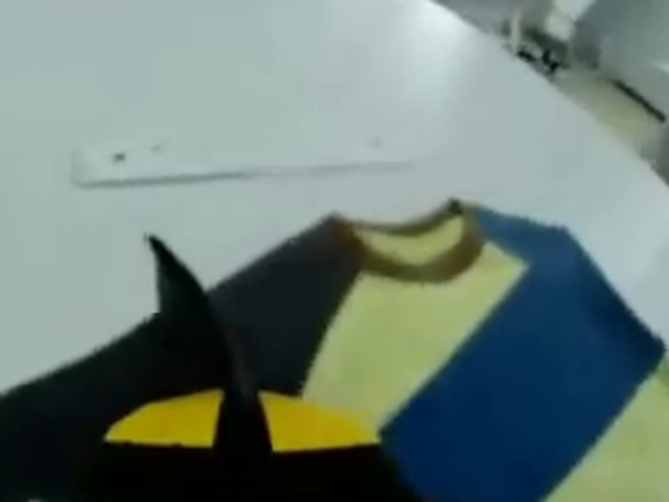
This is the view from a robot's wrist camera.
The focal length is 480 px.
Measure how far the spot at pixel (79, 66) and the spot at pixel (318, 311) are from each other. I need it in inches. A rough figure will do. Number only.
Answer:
15
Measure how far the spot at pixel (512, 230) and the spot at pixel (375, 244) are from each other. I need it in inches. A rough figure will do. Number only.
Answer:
5
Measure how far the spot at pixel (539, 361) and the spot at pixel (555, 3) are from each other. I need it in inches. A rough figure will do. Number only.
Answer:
160
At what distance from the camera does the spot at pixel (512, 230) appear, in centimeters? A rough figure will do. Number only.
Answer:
39
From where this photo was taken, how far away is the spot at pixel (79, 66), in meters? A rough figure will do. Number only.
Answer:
0.44
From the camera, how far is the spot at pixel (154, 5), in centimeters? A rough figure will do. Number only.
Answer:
61
